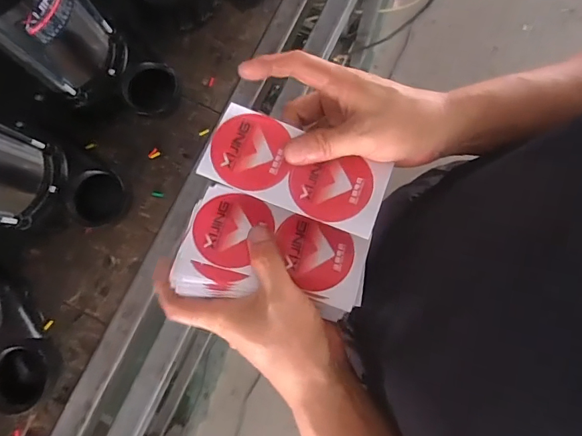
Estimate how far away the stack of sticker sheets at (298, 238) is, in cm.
36.5
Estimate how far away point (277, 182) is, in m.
0.355
